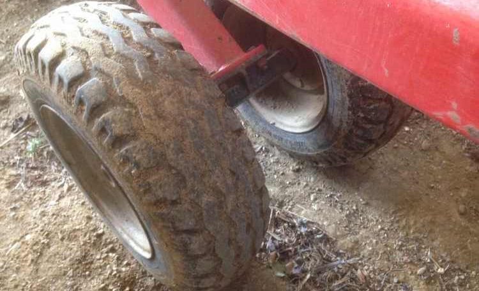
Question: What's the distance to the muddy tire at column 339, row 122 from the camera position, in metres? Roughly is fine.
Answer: approx. 2.09 metres

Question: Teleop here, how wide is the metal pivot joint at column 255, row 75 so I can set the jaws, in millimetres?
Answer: approx. 78 millimetres

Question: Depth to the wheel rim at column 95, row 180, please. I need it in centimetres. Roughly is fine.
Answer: approx. 213 centimetres

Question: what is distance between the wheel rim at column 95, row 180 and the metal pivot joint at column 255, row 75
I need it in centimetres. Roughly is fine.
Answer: approx. 54 centimetres

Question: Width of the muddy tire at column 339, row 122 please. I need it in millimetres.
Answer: approx. 285 millimetres

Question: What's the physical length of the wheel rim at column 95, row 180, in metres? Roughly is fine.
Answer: approx. 0.49 metres

